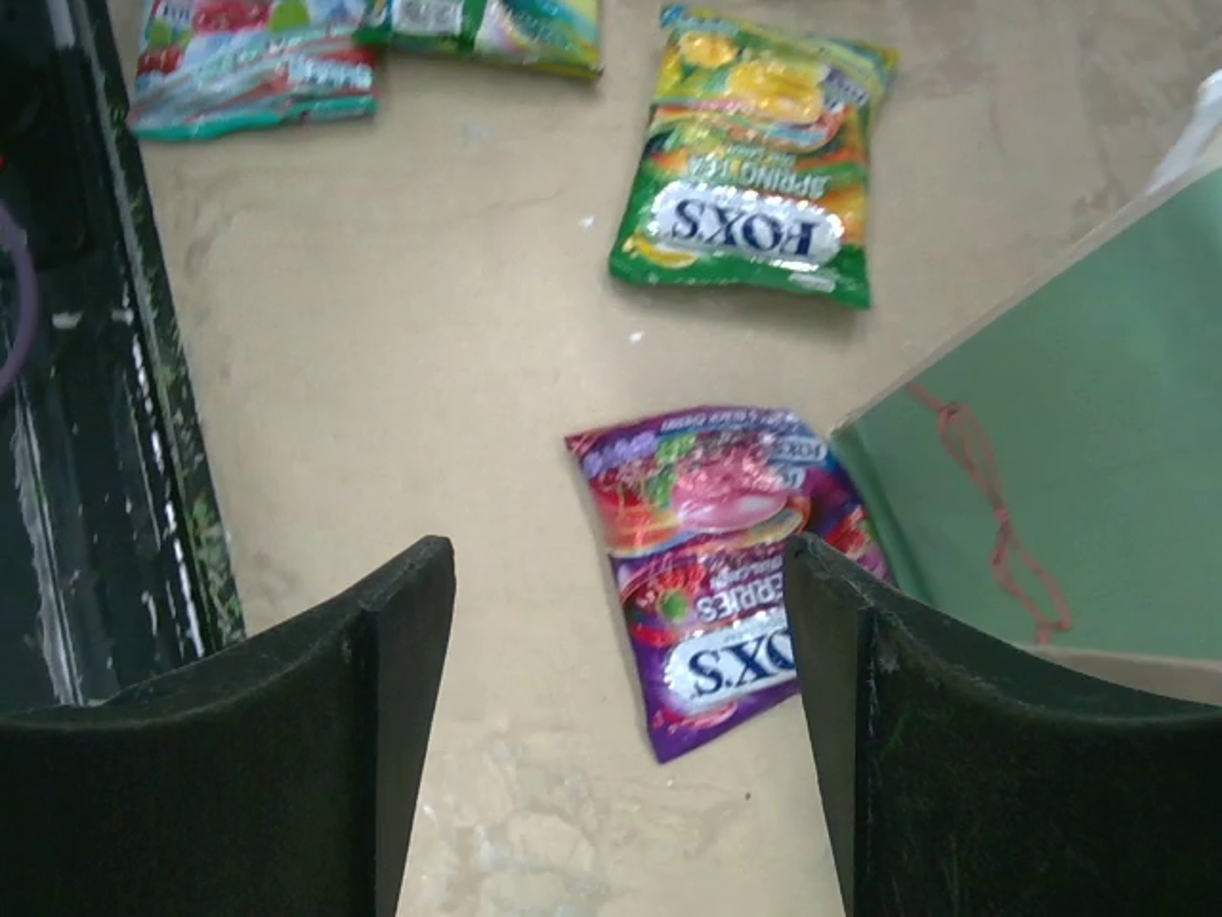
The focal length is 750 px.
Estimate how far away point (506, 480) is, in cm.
38.2
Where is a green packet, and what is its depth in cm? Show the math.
Location: (548, 37)
Edge pixels: (358, 39), (598, 39)
Size in the image = 598 − 358 = 240 px
Real size ≈ 13.0 cm
Distance = focal length × real size ÷ size in the image = 750 × 13.0 ÷ 240 = 40.6 cm
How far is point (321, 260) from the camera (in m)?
0.403
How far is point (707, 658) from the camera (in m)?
0.341
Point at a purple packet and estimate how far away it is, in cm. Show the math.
Location: (701, 491)
Edge pixels: (698, 406), (782, 700)
Size in the image = √((782 − 698)² + (700 − 406)²) = 306 px
Real size ≈ 14.4 cm
Distance = focal length × real size ÷ size in the image = 750 × 14.4 ÷ 306 = 35.3 cm
